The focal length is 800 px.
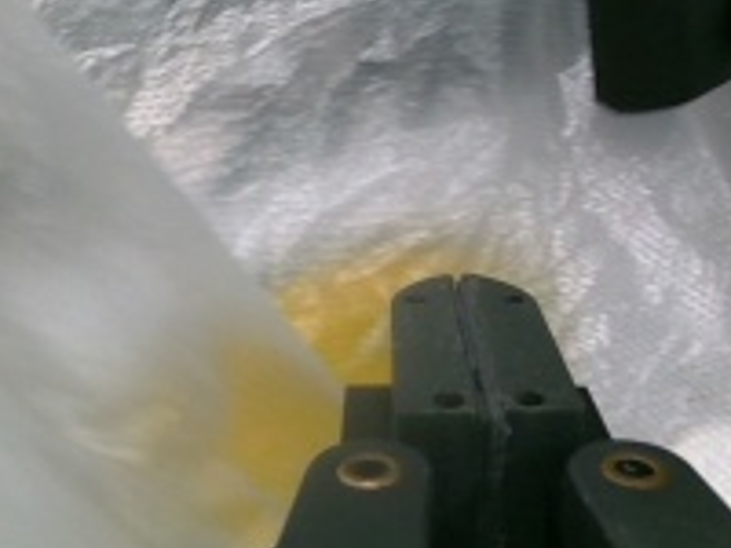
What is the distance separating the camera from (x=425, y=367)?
3.39 inches

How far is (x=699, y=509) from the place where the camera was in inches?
2.49

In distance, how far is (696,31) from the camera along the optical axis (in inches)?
4.54

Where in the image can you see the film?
(374,56)

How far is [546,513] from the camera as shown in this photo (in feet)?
0.251

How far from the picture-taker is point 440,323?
9.7cm

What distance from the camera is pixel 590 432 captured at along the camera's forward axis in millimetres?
81

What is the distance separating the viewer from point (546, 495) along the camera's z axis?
0.077 meters
